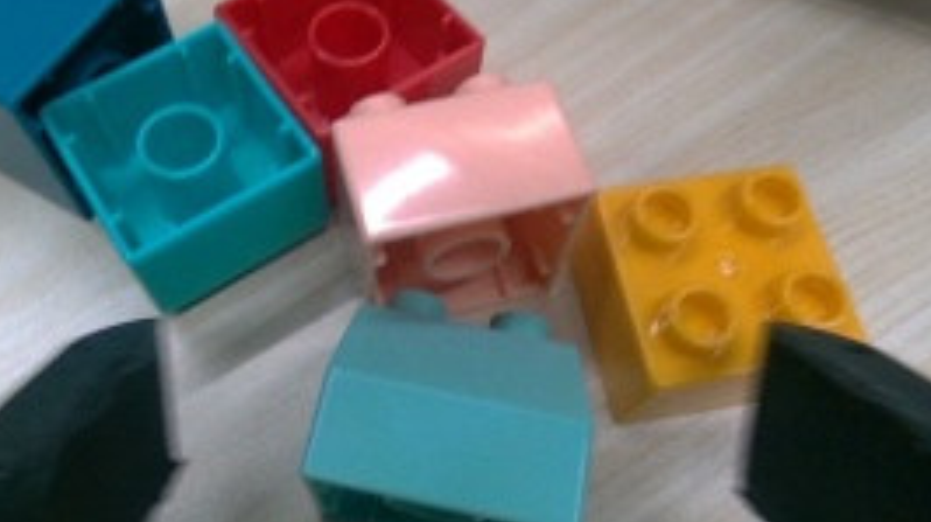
1. A speaker who always confuses left and right asks for 'the left one' of the teal block near 183,141 and the pink block near 467,180 in this picture. Which do they actually want, the pink block near 467,180 or the teal block near 183,141? Answer in JSON.
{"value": "the pink block"}
2. If this photo were mirrored horizontally, would the teal block near 183,141 appear to the right or left of the pink block near 467,180? Answer in JSON.
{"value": "right"}
